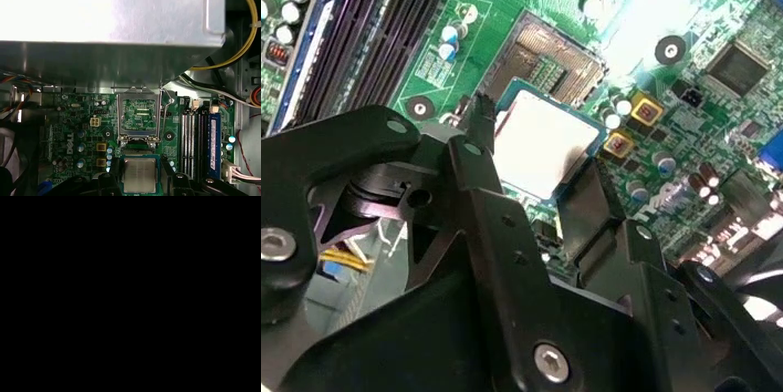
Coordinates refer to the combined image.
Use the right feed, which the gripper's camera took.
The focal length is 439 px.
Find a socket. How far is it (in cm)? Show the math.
Position in the image: (555, 54)
Opposite edges: (500, 49), (584, 99)
Apparent size = √((584 − 500)² + (99 − 49)²) = 98 px
Physical size ≈ 4.1 cm
Depth = focal length × physical size / apparent size = 439 × 4.1 / 98 = 18.4 cm
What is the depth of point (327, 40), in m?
0.167
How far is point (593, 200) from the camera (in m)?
0.139
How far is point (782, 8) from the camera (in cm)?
16.1
